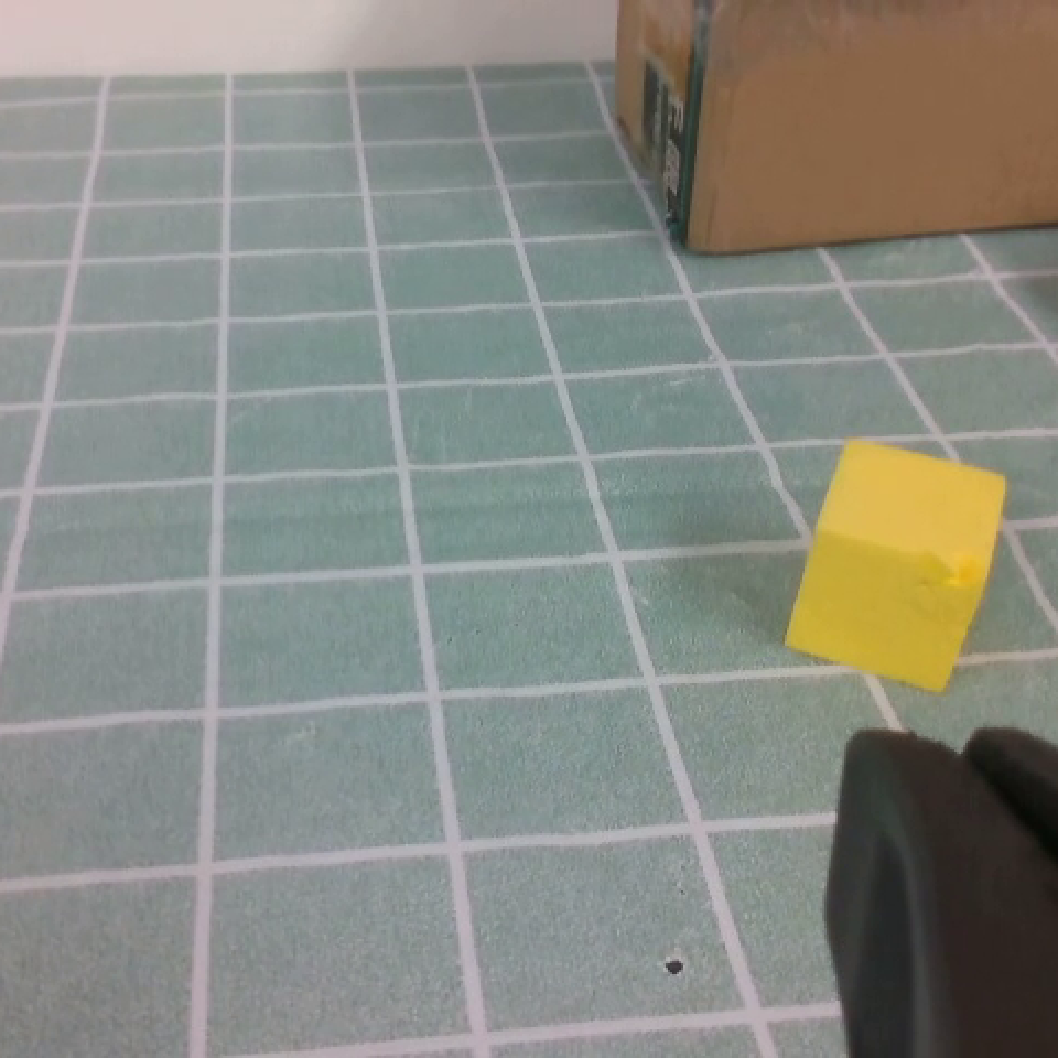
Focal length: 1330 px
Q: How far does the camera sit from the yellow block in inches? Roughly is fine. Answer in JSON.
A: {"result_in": 11}
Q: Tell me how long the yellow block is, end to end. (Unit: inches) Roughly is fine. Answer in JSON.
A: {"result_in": 2}
